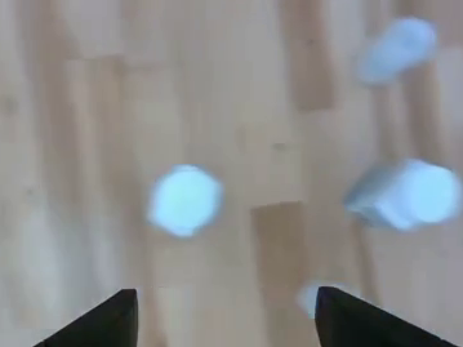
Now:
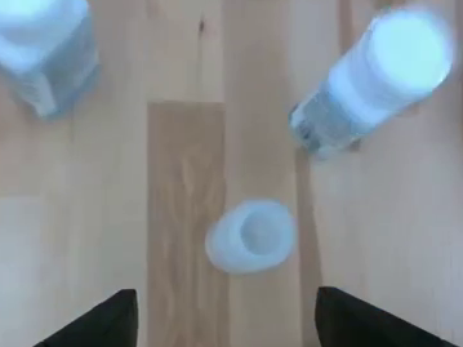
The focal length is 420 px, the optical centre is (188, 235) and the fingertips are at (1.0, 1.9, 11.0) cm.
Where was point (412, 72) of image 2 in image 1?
[429, 209]
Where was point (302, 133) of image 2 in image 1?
[358, 216]
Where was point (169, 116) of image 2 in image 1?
[264, 216]
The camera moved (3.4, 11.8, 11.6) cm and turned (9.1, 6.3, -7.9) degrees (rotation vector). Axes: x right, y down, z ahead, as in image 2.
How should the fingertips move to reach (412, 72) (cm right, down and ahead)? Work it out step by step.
Match in image 1: (429, 209)
Lens distortion: small
Without the rotation = (429, 209) rotated by (-9.1, -6.3, 7.9) degrees = (370, 304)
Shift in y = 304 - 72 = 232 px
Pixels from centre = 304 - 235 = 69 px
Depth = (focal length · move down - pixels from centre · move ahead) / shift = (420 · 11.8 - 69 · 11.6) / 232 = (4956 - 800.4) / 232 = 4155.6 / 232 = 17.9 cm
Right of the camera ≈ 9.7 cm
Down from the camera ≈ -7.0 cm
Offset = (right, down, depth) - fingertips = (9.7, -7.0, 17.9) - (1.0, 1.9, 11.0) = (8.7, -8.9, 6.9) cm
Would the fingertips close on that exact spot? no
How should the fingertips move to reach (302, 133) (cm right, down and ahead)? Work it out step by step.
Match in image 1: (358, 216)
Lens distortion: small
Without the rotation = (358, 216) rotated by (-9.1, -6.3, 7.9) degrees = (304, 302)
Shift in y = 302 - 133 = 169 px
Pixels from centre = 302 - 235 = 67 px
Depth = (focal length · move down - pixels from centre · move ahead) / shift = (420 · 11.8 - 67 · 11.6) / 169 = (4956 - 777.2) / 169 = 4178.8 / 169 = 24.7 cm
Right of the camera = (x - centre x) · depth / focal length = (302 - 188) · 24.7 / 420 = 6.7 cm
Down from the camera = (y - centre y) · depth / focal length = (133 - 235) · 24.7 / 420 = -6.0 cm
Offset = (right, down, depth) - fingertips = (6.7, -6.0, 24.7) - (1.0, 1.9, 11.0) = (5.7, -7.9, 13.7) cm
Would the fingertips close on that exact spot? no
